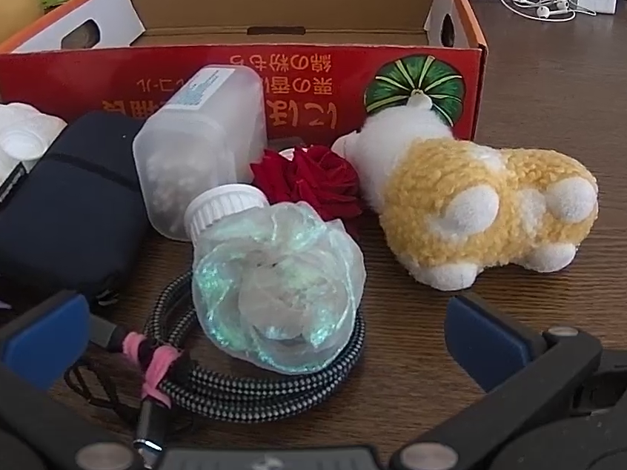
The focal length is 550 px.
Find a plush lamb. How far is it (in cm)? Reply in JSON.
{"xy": [476, 210], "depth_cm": 20.3}
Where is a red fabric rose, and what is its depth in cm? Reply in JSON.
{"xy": [313, 180], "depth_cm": 25.6}
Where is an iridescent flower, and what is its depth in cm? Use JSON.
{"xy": [276, 284], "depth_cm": 17.9}
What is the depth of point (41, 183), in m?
0.26
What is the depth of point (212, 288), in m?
0.18
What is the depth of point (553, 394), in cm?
6.7
